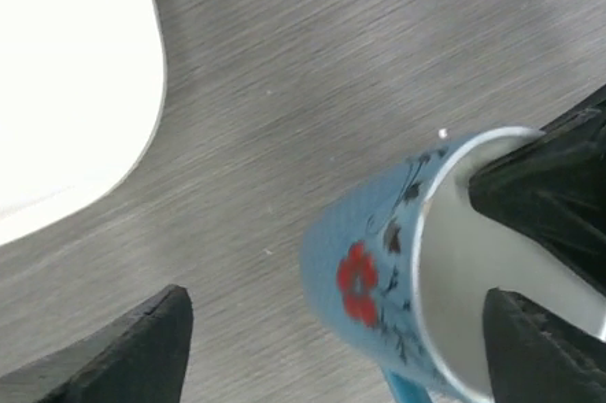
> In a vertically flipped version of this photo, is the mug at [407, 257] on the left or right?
right
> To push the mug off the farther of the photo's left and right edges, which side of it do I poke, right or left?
right
